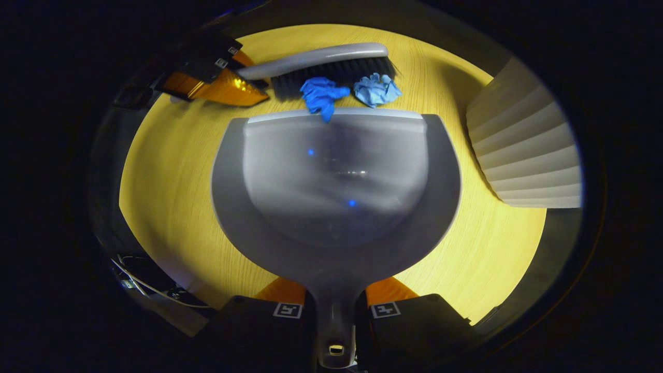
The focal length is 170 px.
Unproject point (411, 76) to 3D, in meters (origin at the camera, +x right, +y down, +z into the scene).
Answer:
(0.108, -0.178, 0.156)

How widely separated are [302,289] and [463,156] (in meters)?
0.213

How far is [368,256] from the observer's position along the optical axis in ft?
0.395

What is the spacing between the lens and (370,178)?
0.471 ft

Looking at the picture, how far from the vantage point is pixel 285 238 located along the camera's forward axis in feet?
0.452

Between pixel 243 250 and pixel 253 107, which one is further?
pixel 253 107

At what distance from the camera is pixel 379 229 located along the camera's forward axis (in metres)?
0.139

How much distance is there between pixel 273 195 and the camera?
0.145m

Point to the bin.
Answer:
[523,155]

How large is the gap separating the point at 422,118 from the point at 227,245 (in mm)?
266

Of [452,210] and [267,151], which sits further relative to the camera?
[267,151]

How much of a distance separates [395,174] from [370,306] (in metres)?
0.121

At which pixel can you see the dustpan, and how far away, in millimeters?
(335, 191), 143 millimeters

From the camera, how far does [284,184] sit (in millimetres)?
145

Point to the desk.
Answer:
(166, 197)

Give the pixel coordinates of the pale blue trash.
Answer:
(377, 89)

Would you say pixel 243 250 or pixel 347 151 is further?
pixel 347 151

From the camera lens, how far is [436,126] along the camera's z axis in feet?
0.434

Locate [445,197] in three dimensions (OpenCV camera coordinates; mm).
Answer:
(94, 7, 115)

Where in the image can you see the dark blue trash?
(318, 96)

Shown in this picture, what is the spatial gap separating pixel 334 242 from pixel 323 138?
0.106 m

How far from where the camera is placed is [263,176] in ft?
0.481
